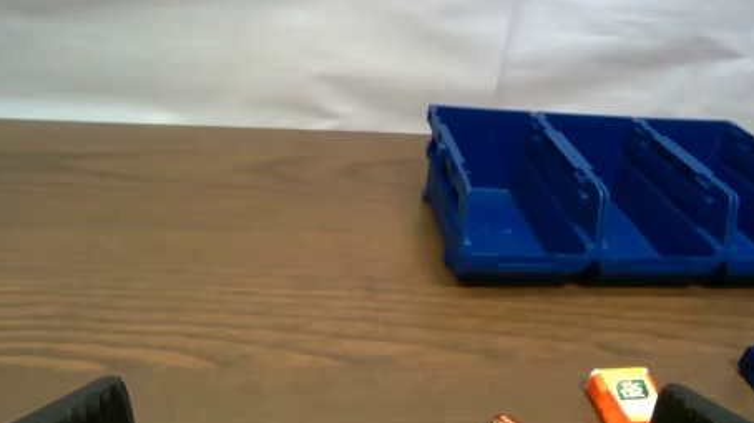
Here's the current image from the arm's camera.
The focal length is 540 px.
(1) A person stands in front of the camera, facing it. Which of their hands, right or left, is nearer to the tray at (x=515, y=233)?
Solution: left
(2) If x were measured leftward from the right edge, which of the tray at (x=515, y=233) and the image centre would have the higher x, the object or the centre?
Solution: the centre
